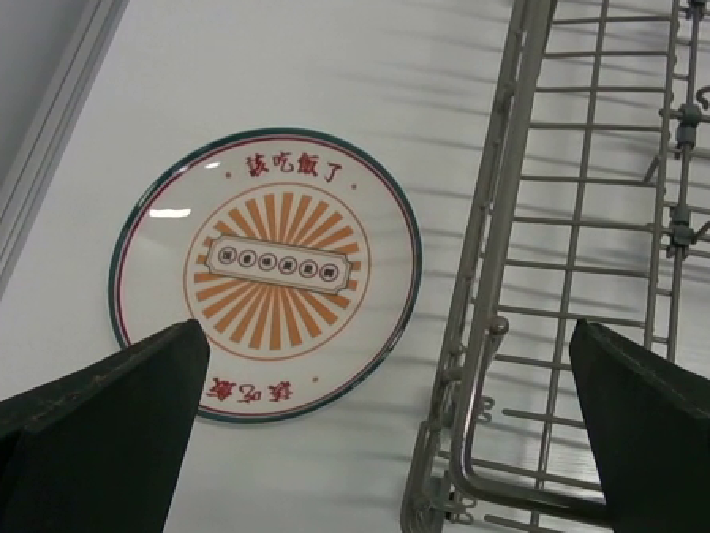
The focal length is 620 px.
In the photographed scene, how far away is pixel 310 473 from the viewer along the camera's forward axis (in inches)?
14.33

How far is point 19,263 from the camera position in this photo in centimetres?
44.5

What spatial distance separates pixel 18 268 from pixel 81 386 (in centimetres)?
38.5

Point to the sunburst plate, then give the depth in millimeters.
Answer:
(266, 275), 407 millimeters

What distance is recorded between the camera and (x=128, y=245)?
0.42m

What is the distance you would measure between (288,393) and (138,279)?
0.13m

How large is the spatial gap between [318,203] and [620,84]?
0.742ft

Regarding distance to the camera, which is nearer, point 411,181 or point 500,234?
point 500,234

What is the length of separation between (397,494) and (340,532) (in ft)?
0.12

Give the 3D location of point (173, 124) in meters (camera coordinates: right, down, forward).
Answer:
(-0.132, -0.104, 0.465)

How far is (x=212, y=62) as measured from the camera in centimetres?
48.1

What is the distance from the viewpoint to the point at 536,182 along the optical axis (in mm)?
404

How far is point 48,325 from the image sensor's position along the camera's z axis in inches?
16.66

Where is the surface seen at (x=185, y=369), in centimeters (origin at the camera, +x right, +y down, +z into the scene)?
(-3.7, 2.3, 14.1)

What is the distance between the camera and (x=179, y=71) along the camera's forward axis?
482 mm

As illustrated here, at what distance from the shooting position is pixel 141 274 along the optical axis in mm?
416

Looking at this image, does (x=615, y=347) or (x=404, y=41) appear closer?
(x=615, y=347)

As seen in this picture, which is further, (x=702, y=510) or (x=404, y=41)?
(x=404, y=41)
